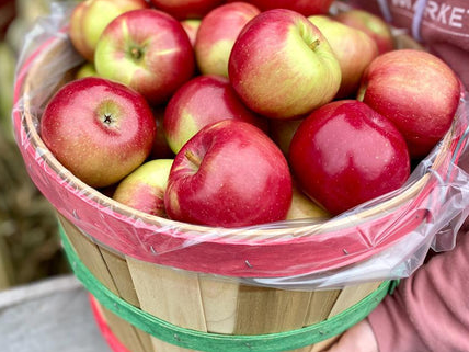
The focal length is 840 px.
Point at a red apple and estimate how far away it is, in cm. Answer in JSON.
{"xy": [229, 178], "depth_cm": 55.7}
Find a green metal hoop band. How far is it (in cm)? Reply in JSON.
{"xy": [217, 338], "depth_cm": 61.7}
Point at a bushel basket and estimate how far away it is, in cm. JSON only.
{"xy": [227, 273], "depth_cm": 55.5}
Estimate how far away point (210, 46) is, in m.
0.677
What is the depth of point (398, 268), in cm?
59.6
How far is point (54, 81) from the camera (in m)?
0.713
